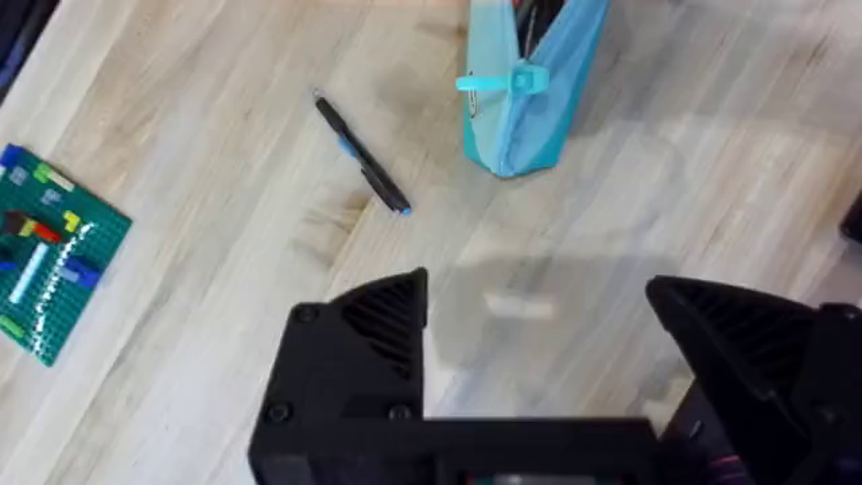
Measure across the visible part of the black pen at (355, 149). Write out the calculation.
Actual size ≈ 13.3 cm
Edge pixels: (315, 98), (405, 213)
Apparent size = √((405 − 315)² + (213 − 98)²) = 146 px
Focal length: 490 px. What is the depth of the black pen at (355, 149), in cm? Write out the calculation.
Depth = focal length × actual size ÷ apparent size = 490 × 13.3 ÷ 146 = 44.6 cm
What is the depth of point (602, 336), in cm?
37.8
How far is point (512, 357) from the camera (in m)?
0.390
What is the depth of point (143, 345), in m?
0.454
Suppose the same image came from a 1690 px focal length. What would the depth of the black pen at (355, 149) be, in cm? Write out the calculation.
Depth = focal length × actual size ÷ apparent size = 1690 × 13.3 ÷ 146 = 154.0 cm
